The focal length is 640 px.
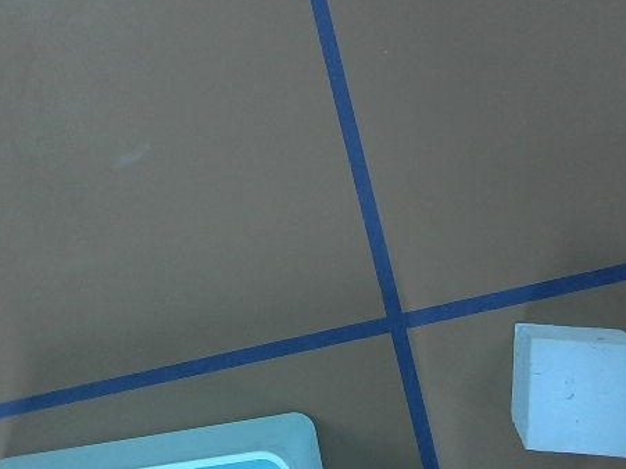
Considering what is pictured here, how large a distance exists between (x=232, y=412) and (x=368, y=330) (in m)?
0.10

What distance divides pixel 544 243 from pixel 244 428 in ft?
0.70

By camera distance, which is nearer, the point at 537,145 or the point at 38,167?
the point at 537,145

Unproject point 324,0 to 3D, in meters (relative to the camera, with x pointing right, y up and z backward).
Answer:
(0.007, 0.145, -0.404)

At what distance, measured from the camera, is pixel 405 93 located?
39.6 cm

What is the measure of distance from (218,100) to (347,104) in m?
0.08

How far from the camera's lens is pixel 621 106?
1.224 ft

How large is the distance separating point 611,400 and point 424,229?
143mm

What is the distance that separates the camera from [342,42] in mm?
402

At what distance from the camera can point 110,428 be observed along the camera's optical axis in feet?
1.43

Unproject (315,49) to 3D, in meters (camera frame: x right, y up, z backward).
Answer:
(0.002, 0.116, -0.406)

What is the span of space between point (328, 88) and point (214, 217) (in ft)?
0.36

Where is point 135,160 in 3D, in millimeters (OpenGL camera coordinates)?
(-115, 48, -429)

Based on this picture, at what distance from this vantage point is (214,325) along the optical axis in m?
0.42

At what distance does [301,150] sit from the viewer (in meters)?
0.41

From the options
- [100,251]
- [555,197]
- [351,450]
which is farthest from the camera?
[100,251]

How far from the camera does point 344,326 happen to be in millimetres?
406

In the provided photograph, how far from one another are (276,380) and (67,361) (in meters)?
0.14

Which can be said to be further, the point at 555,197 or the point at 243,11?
the point at 243,11

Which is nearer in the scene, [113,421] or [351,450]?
[351,450]

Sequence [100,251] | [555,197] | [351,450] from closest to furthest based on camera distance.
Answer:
[555,197] < [351,450] < [100,251]

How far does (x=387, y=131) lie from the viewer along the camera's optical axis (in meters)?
0.40

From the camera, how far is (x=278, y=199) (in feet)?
1.35
